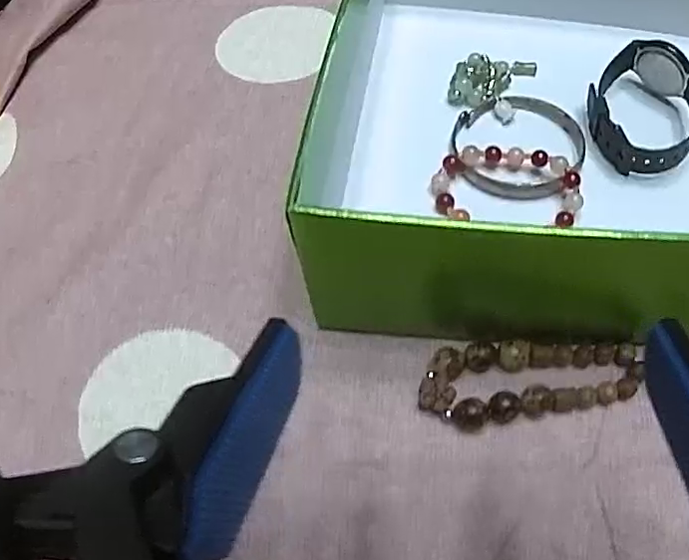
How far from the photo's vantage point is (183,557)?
0.222 ft

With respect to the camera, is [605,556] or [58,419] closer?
[605,556]

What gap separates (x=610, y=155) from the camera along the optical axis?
254mm

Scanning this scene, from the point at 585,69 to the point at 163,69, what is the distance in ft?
0.757

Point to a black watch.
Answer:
[644, 120]

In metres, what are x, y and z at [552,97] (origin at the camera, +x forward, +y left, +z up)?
(0.282, -0.103, 0.090)

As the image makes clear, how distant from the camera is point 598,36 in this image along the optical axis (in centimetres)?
30.3

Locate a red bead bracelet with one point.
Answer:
(510, 184)

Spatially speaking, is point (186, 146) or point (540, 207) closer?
point (540, 207)

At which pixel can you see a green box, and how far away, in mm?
(619, 274), 171 mm

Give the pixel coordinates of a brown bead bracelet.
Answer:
[529, 384]

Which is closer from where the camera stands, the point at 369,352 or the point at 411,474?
the point at 411,474

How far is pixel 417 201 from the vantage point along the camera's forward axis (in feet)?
0.834

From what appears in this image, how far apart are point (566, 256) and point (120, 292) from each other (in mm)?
175

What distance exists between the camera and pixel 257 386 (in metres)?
0.099

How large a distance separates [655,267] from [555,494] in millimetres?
85

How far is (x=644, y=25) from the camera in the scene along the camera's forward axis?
0.988 feet

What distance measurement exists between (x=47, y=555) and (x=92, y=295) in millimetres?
185

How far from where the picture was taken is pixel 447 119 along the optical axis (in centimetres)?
27.8

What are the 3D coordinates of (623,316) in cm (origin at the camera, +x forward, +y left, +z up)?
(19.4, -9.4, -1.5)

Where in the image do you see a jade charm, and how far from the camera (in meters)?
(485, 80), 0.279 meters

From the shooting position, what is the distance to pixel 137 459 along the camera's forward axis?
79 mm
